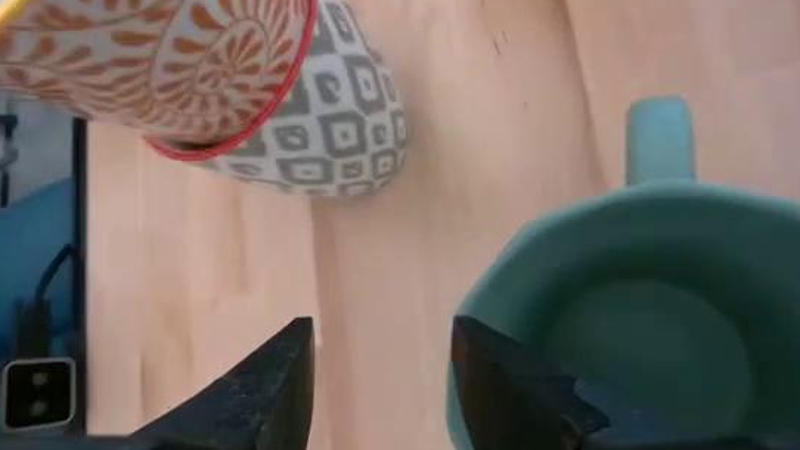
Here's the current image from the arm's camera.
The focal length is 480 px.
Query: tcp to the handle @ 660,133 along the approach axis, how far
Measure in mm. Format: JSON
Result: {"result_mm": 28}
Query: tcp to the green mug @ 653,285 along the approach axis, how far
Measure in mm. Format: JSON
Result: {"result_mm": 52}
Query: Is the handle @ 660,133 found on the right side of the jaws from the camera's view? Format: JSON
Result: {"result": true}
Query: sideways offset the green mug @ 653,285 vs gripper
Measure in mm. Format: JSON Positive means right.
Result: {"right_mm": 96}
